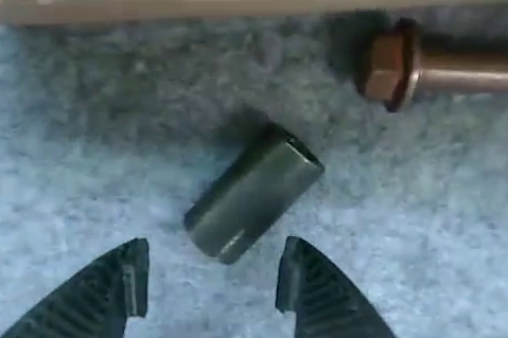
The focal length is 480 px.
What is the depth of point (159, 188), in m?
0.161
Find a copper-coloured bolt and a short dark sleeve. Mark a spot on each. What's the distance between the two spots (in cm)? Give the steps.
Copper-coloured bolt: at (440, 69), depth ≈ 12.1 cm
Short dark sleeve: at (256, 193), depth ≈ 14.4 cm
Offset across the image ≈ 5.4 cm
Depth offset = 14.4 − 12.1 = 2.3 cm
Distance = √(offset across the image² + depth offset²) = √(5.4² + 2.3²) = 5.9 cm
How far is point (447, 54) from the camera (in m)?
0.121
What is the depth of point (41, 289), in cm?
18.6
